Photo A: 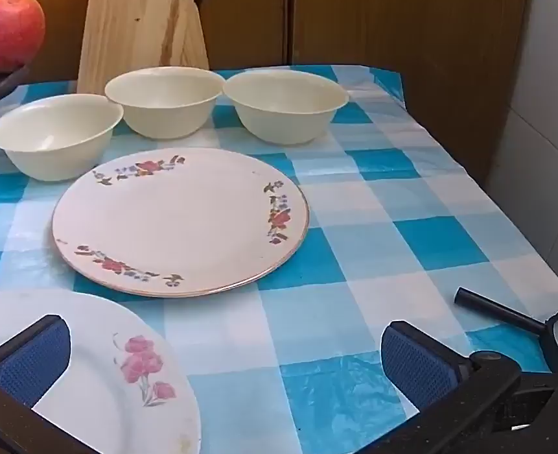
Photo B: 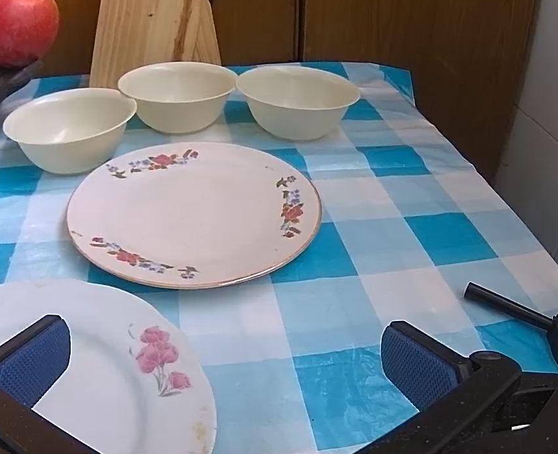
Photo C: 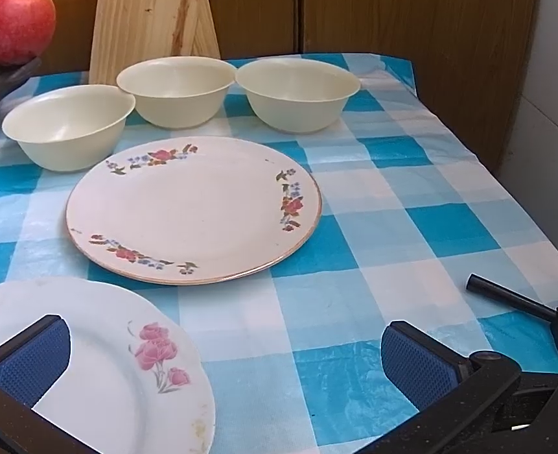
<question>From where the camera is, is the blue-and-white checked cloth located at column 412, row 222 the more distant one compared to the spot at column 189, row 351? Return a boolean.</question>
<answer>true</answer>
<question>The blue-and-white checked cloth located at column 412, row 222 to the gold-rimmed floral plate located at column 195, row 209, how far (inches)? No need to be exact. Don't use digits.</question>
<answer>six inches</answer>
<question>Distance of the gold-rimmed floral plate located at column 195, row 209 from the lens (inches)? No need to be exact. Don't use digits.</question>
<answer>thirteen inches</answer>
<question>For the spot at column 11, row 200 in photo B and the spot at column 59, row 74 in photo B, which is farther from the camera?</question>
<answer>the spot at column 59, row 74 in photo B</answer>
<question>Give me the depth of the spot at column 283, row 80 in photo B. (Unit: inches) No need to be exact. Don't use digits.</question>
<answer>nineteen inches</answer>
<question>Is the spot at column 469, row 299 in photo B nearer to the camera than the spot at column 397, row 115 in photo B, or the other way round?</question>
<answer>the spot at column 469, row 299 in photo B</answer>
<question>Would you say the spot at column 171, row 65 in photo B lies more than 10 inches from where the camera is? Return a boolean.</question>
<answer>true</answer>
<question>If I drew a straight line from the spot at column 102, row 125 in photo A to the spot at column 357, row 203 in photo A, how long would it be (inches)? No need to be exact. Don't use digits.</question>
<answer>nine inches</answer>
